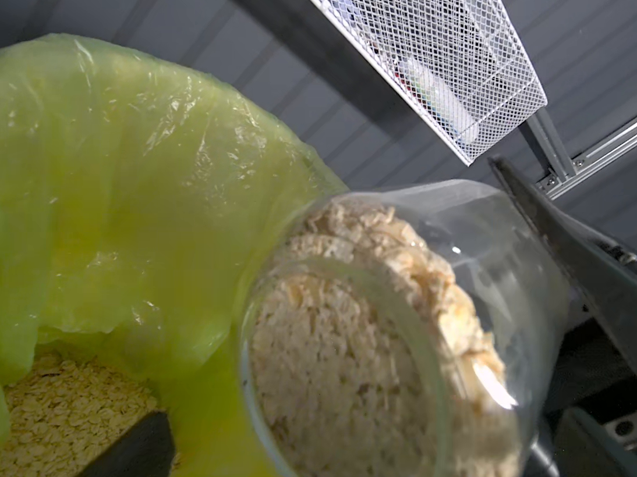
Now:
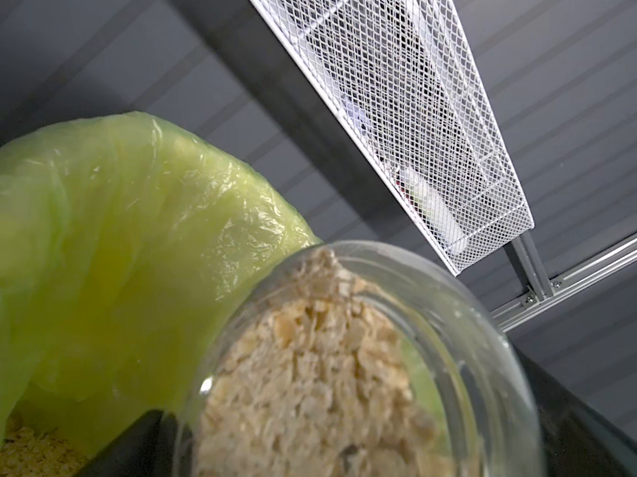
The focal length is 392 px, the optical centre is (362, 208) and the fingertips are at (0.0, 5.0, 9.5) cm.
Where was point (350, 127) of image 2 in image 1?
[337, 20]
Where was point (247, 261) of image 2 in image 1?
[233, 181]
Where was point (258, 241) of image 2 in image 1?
[240, 159]
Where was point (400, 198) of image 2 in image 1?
[402, 90]
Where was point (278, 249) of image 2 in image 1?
[264, 163]
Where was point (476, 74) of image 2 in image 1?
out of view
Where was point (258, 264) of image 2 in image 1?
[246, 183]
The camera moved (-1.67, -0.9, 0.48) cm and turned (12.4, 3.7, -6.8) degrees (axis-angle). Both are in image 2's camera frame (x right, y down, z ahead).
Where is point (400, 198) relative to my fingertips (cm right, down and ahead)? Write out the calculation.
Match in image 1: (402, 90)
Lens distortion: small, but non-square pixels can throw off triangulation
Depth: about 35.6 cm
Right of the camera = (x - centre x) * depth / focal length = (400 - 362) * 35.6 / 392 = 3.5 cm
Down from the camera = (y - centre y) * depth / focal length = (198 - 208) * 35.6 / 392 = -0.9 cm
From the fingertips = (right, down, depth) - fingertips = (3.5, -0.9, 35.6) - (0.0, 5.0, 9.5) = (3.5, -5.9, 26.1) cm
Between the fingers? no
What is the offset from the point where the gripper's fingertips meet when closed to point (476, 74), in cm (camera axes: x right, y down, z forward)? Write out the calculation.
Match in image 1: out of view, so can't triangulate
Depth: about 29.3 cm
Right of the camera: about 8.6 cm
Down from the camera: about -9.4 cm
From the fingertips = (right, down, depth) - fingertips = (8.6, -9.4, 29.3) - (0.0, 5.0, 9.5) = (8.6, -14.4, 19.8) cm
Between the fingers? no
